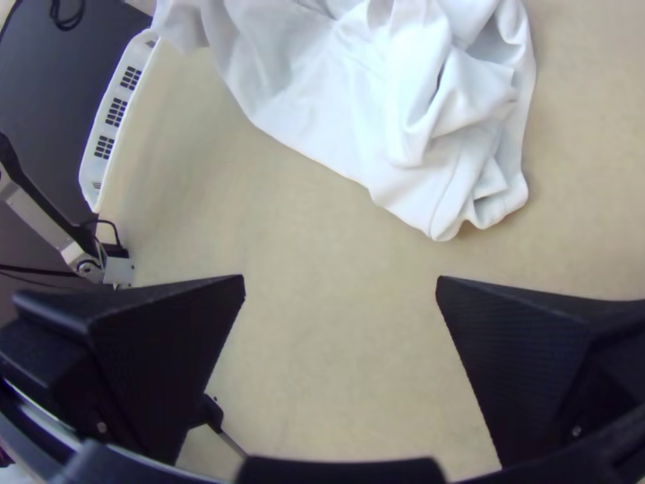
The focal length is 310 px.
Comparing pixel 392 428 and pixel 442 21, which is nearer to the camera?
pixel 442 21

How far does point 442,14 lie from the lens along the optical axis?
0.162 m

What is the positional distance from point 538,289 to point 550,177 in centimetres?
8.8

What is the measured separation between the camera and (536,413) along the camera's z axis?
0.049 meters

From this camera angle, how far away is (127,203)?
553 mm

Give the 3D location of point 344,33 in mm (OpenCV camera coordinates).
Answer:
(20, -210, 260)

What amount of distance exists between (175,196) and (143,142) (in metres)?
0.218

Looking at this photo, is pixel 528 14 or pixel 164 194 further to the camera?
pixel 164 194

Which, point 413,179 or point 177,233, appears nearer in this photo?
point 413,179

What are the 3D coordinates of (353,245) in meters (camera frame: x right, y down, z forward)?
(0.028, 0.003, 0.277)

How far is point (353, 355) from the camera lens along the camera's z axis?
27.0cm

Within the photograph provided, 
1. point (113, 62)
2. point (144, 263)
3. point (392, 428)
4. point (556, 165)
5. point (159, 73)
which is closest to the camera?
point (556, 165)

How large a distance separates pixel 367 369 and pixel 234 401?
20.3 cm

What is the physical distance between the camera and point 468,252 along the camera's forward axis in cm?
22.3

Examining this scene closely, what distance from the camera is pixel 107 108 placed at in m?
0.833

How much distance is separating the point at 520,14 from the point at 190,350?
312 mm

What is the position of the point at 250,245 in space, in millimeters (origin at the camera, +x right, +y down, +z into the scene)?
(-82, 5, 344)

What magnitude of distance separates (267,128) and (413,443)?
35.7 centimetres

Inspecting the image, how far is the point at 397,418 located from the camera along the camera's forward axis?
0.799 ft

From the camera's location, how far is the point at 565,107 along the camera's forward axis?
17.7 cm

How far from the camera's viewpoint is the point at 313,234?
0.300 metres

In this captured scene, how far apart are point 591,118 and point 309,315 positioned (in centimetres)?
31.7

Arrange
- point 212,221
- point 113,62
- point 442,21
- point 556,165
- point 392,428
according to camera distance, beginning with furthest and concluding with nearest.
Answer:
point 113,62
point 212,221
point 392,428
point 556,165
point 442,21
